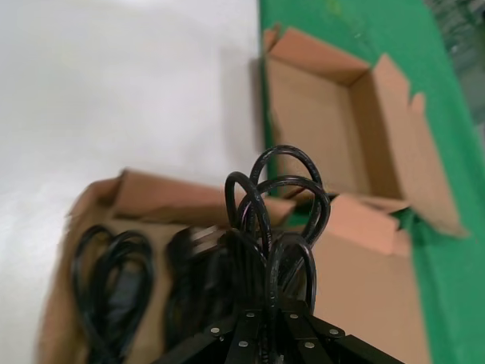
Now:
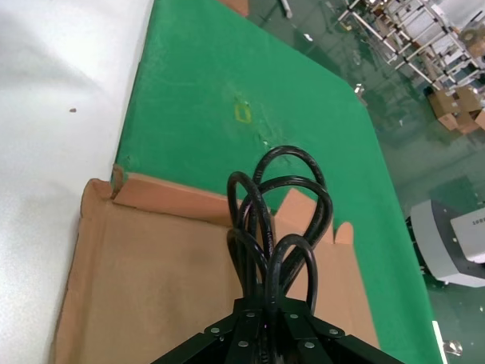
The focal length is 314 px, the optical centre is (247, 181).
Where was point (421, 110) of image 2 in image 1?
[478, 36]
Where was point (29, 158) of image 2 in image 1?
[214, 24]
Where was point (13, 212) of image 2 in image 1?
[215, 54]
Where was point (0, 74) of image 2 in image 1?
out of view
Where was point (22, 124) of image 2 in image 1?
[204, 2]
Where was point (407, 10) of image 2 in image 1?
out of view
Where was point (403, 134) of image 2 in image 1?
[456, 62]
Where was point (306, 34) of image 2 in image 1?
out of view
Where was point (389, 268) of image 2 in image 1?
[453, 136]
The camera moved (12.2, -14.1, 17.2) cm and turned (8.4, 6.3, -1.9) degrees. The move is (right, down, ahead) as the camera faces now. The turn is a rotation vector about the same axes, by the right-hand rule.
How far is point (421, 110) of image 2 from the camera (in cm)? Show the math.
Same point in image 1: (478, 36)
Lens distortion: small
Corrected for the turn = (478, 36) rotated by (-8.4, -6.3, 1.9) degrees = (422, 103)
Parallax in y = 103 - 110 = -7 px, too small to triangulate
Estimated depth ≈ 398.0 cm
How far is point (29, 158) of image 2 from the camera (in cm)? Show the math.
Same point in image 1: (214, 24)
Lens distortion: small
Corrected for the turn = (214, 24) rotated by (-8.4, -6.3, 1.9) degrees = (186, 74)
Parallax in x = 186 - 29 = 157 px
Pixels from centre = 186 - 247 = -61 px
Depth = (focal length × move right - pixels from centre × move ahead) / parallax = (314 × 12.2 - (-61) × 17.2) / 157 = (3830.8 - (-1049.2)) / 157 = 4880 / 157 = 31.1 cm
